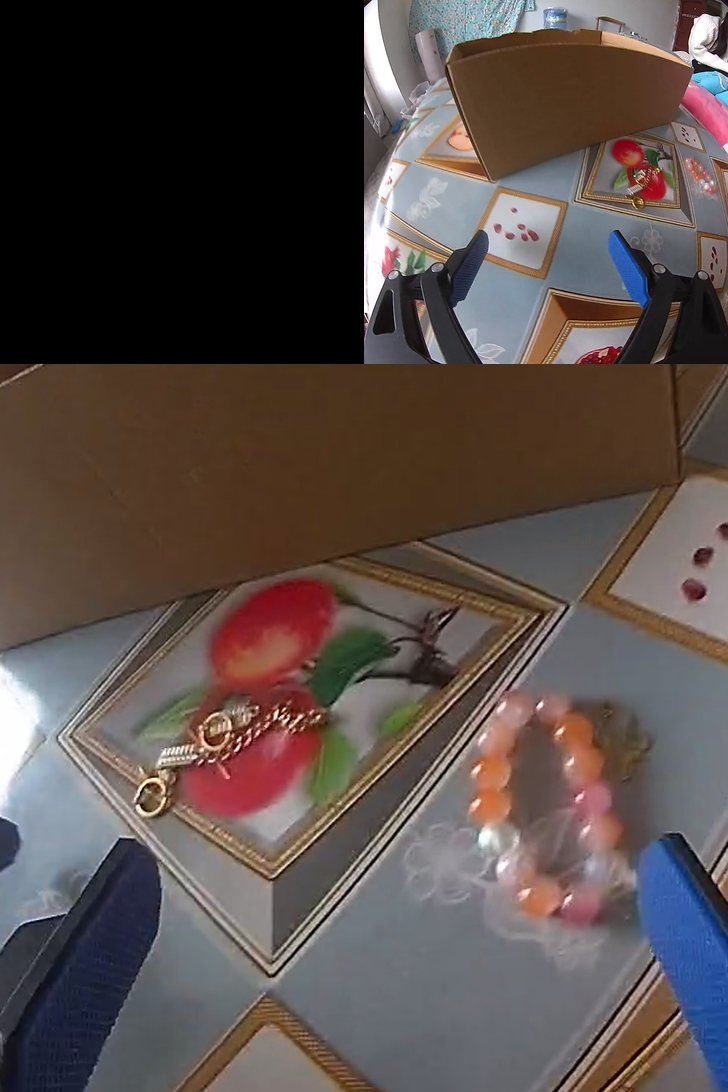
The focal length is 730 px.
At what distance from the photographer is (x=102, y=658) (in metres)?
0.27

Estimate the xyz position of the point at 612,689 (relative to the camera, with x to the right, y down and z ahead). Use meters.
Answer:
(0.066, -0.010, 0.185)

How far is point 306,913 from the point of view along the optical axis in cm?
18.9

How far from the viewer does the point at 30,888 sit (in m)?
0.23

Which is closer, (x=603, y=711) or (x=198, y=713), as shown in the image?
(x=603, y=711)

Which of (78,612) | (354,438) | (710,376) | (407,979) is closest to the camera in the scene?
(407,979)

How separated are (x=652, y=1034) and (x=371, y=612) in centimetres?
14.8

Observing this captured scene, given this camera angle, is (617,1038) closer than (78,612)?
Yes

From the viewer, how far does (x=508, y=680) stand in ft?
0.65

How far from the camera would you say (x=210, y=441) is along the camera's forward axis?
0.633ft

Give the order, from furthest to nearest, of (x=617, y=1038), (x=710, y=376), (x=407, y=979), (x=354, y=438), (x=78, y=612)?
1. (x=78, y=612)
2. (x=710, y=376)
3. (x=354, y=438)
4. (x=407, y=979)
5. (x=617, y=1038)

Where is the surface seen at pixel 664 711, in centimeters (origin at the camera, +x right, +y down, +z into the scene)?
(7.7, -0.3, 17.6)

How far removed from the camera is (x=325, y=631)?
23.1 centimetres

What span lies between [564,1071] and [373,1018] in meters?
0.05

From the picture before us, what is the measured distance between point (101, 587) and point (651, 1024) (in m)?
0.23

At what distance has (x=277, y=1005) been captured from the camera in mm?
178

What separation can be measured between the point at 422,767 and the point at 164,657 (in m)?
0.11

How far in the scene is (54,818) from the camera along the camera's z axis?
238 mm

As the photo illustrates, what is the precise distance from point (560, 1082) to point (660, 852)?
0.07 meters

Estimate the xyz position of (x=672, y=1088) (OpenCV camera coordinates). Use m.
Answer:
(0.065, 0.080, 0.135)

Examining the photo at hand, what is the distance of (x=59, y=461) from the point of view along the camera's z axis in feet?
0.65

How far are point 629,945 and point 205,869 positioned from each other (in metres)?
0.12

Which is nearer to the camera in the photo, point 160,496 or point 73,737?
point 160,496
